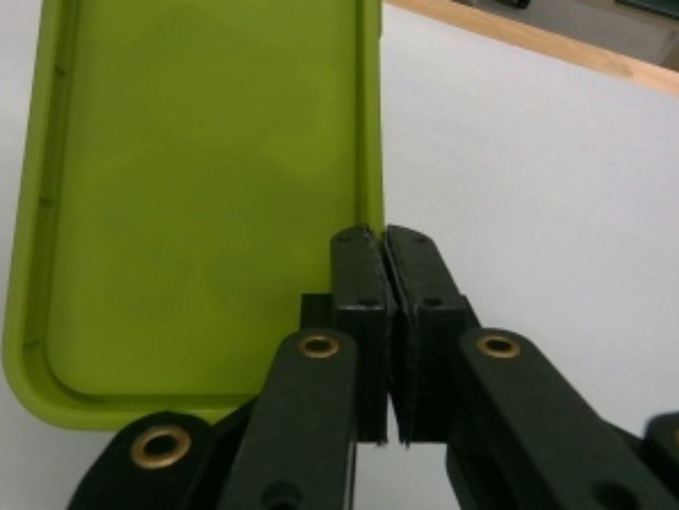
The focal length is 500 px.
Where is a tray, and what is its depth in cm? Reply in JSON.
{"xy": [201, 162], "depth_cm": 10.8}
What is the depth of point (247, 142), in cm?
11.0
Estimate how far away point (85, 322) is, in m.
0.10
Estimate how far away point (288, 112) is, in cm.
11.1
